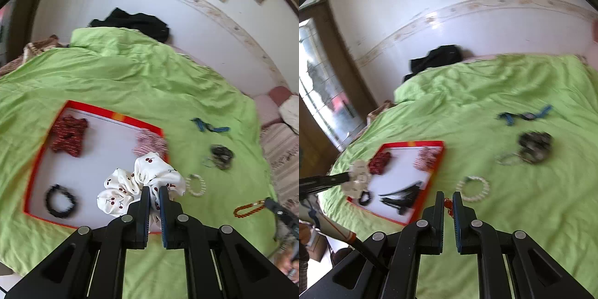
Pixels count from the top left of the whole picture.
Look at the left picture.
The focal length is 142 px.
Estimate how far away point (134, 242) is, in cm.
6.4
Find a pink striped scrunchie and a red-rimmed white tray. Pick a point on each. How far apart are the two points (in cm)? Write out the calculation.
Pink striped scrunchie: pixel (150, 142), depth ≈ 32.5 cm
Red-rimmed white tray: pixel (110, 113), depth ≈ 32.7 cm
Offset in the image plane ≈ 12.5 cm
Depth offset = 32.7 − 32.5 = 0.2 cm
Distance = √(offset in the image plane² + depth offset²) = √(12.5² + 0.2²) = 12.5 cm
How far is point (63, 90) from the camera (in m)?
0.30
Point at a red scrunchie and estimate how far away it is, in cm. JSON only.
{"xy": [68, 136], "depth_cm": 22.8}
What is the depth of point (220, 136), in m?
0.60
